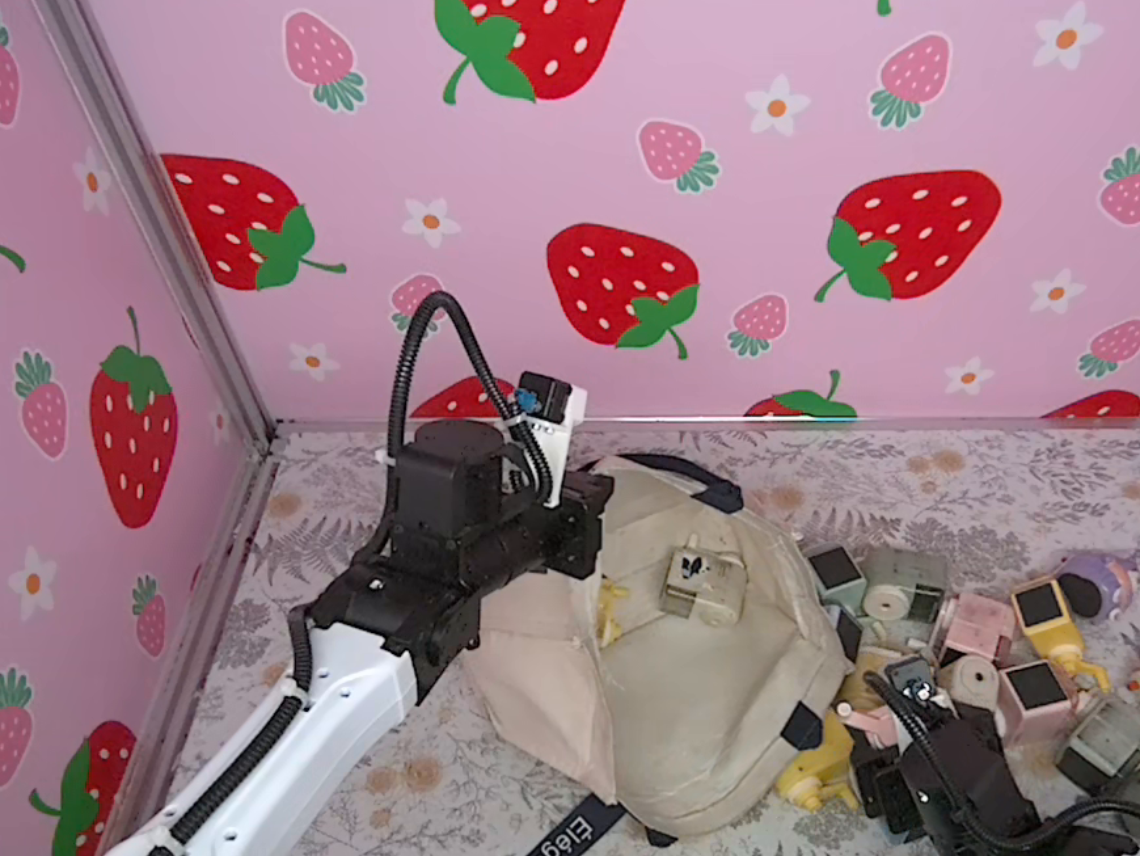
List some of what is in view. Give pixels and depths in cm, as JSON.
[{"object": "mint green pencil sharpener", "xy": [839, 577], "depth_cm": 99.5}, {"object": "grey green pencil sharpener", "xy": [906, 591], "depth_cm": 100.6}, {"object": "cream canvas tote bag", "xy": [667, 663], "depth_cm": 103.6}, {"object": "pale green pencil sharpener", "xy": [1118, 729], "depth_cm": 90.7}, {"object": "purple pencil sharpener", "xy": [1098, 583], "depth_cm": 100.0}, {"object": "white panda pencil sharpener", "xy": [701, 585], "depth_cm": 101.3}]
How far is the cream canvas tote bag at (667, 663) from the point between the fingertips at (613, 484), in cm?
30.8
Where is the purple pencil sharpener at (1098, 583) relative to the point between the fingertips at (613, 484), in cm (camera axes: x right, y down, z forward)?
49.6, 9.7, 20.6
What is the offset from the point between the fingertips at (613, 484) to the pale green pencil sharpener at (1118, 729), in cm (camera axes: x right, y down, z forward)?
47.2, 22.9, 11.3
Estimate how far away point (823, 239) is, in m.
1.07
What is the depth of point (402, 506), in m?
0.59
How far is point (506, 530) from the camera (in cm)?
66.7
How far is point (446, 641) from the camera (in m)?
0.58
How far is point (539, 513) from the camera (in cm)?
69.1
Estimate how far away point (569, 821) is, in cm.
90.2
